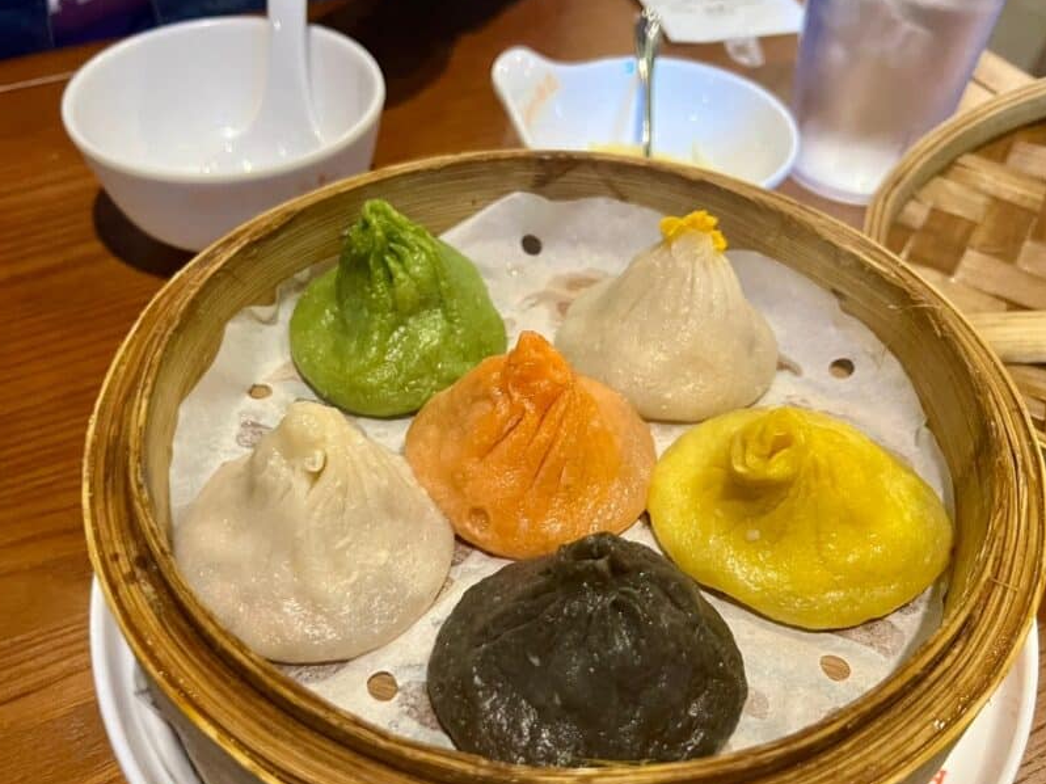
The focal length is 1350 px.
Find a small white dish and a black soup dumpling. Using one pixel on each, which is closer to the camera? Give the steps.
Small white dish: pixel (207, 108), depth ≈ 46.7 cm
Black soup dumpling: pixel (587, 662), depth ≈ 27.0 cm
Compare the depths: 27.0 < 46.7
Answer: black soup dumpling
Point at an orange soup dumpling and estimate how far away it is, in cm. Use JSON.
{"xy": [532, 454], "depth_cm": 31.2}
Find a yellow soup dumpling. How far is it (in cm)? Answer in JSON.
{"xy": [800, 518], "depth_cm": 30.1}
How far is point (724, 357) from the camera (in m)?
0.338
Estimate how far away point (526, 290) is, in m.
0.375
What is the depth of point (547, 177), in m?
0.361
